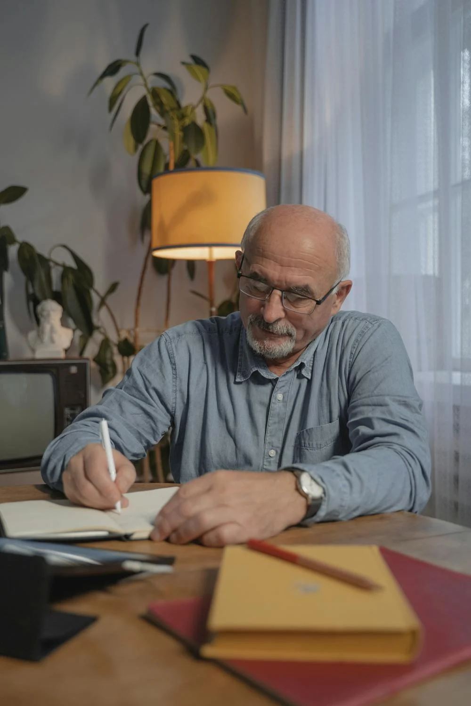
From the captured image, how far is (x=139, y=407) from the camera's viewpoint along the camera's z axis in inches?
55.9

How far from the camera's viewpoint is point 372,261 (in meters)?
2.31

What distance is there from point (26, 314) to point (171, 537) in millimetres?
2467

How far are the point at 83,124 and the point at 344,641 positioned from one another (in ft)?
10.2

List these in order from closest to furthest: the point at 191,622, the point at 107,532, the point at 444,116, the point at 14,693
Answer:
the point at 14,693
the point at 191,622
the point at 107,532
the point at 444,116

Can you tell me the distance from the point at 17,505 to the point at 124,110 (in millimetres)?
2684

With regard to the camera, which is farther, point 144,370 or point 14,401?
point 14,401

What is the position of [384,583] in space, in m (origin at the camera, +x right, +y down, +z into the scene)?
(0.13, 0.19, 0.57)

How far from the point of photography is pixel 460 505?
1918 mm

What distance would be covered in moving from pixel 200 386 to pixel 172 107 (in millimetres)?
1847

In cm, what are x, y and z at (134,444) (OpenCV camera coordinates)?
(-20, 18, 135)

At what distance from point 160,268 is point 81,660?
281cm

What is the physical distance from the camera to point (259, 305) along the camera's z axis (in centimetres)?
139

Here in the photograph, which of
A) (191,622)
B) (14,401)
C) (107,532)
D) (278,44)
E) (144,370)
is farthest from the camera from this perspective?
(278,44)

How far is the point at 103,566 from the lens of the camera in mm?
640

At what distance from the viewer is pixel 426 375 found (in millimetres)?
2084

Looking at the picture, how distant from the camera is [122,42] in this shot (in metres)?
3.27

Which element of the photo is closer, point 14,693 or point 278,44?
point 14,693

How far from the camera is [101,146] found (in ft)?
10.6

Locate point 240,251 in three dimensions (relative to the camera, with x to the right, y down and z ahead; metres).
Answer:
(0.01, -0.23, 1.52)

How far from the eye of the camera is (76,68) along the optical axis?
3.18 meters

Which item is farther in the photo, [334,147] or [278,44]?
[278,44]

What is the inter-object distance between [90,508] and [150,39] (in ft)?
9.70
